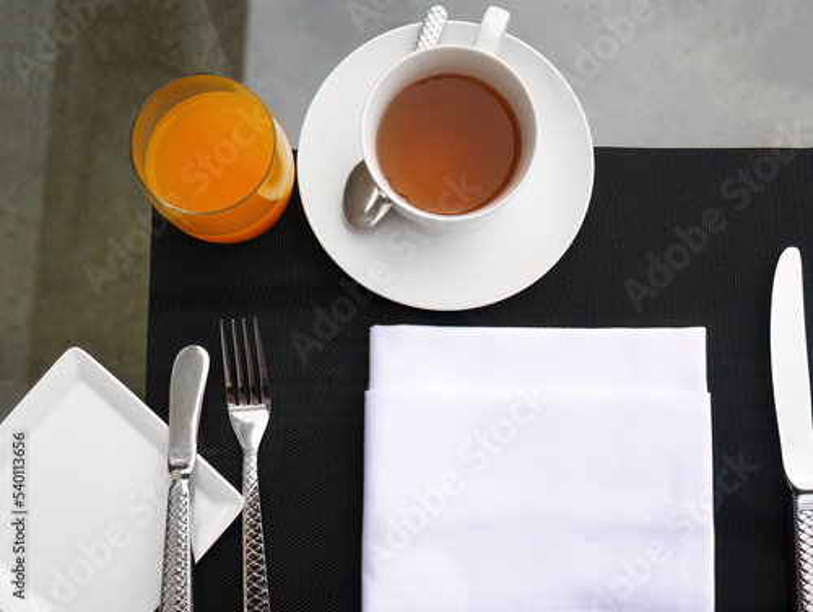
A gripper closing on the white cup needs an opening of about 8.2 cm.
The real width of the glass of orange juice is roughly 7.7 cm.
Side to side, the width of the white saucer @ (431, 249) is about 14.8 cm.
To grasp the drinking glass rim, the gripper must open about 7.1 cm.
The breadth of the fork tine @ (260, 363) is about 0.3 cm.
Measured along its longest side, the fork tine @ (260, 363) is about 4.6 cm.
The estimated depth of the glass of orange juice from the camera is 53.0 cm.
